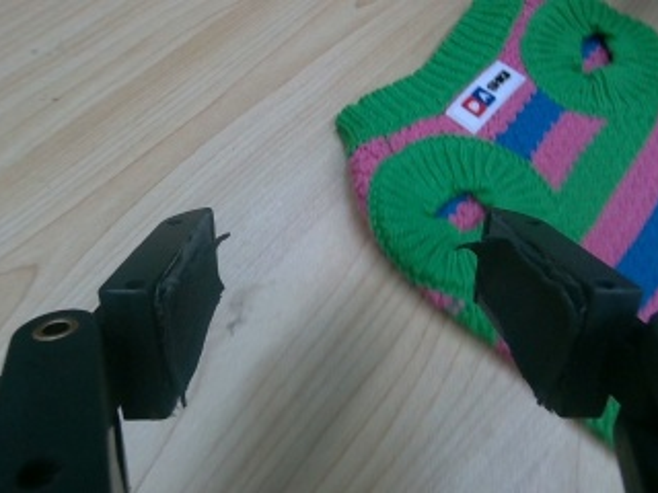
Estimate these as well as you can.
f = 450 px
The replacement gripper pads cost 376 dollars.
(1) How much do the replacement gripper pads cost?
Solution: 376 dollars
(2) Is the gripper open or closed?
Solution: The gripper is open.
(3) The spot at pixel [202, 399] closer than the green armhole cuff @ [441, 194]? Return a boolean.
Solution: true
(4) If I'm looking through this camera, how far away is the spot at pixel [321, 415] in centimetres?
Solution: 12.9 centimeters
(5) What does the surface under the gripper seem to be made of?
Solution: Light-coloured wood
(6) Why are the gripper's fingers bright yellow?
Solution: They aren't yellow; they're black.
